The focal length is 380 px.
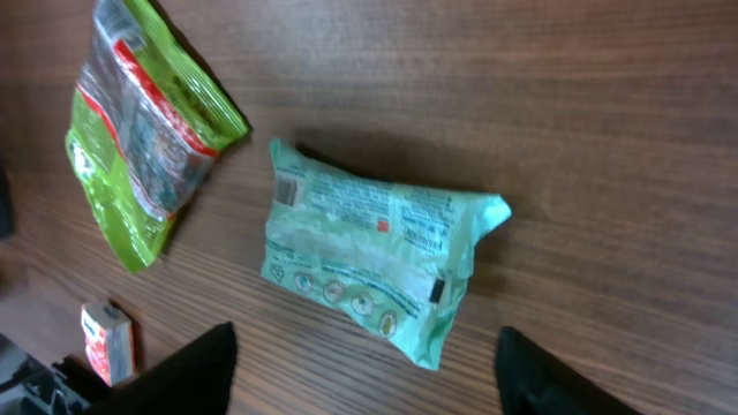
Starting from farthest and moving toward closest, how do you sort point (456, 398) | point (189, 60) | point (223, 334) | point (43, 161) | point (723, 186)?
point (43, 161) → point (189, 60) → point (456, 398) → point (723, 186) → point (223, 334)

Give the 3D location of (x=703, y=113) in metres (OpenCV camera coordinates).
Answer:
(0.115, -0.032, 0.126)

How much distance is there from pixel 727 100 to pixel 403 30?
0.398 ft

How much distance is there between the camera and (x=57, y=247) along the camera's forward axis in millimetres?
430

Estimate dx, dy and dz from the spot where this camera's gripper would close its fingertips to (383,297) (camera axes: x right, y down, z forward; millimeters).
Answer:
(9, 8, 81)

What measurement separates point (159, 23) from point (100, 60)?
0.051 metres

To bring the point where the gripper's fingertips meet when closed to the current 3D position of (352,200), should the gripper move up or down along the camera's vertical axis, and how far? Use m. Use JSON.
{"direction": "up", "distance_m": 0.038}

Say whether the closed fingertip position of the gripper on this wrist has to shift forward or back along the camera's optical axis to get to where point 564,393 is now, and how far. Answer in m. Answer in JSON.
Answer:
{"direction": "back", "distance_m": 0.033}

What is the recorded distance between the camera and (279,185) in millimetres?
193

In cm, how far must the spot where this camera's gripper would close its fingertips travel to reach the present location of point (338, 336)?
15.1

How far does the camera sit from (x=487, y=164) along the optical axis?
6.52 inches

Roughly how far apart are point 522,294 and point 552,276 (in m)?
0.016

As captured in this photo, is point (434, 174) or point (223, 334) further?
point (434, 174)

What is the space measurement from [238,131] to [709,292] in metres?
0.238

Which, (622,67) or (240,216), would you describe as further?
(240,216)

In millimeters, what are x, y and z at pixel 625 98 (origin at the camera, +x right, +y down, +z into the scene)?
(95, -40, 135)

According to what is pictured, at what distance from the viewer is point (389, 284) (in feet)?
0.569

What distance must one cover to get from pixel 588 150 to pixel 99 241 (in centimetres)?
42.3

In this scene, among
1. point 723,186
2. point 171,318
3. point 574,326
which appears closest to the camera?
point 723,186

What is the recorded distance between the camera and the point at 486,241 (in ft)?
0.571

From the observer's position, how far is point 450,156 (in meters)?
0.173

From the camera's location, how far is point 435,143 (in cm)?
17.5

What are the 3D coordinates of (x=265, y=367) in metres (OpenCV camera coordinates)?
(-0.076, 0.122, 0.284)

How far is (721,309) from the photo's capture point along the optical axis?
0.136 meters

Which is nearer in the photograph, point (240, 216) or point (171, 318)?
point (240, 216)

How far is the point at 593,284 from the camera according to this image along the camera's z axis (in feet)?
0.511

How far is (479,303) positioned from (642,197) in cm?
8.3
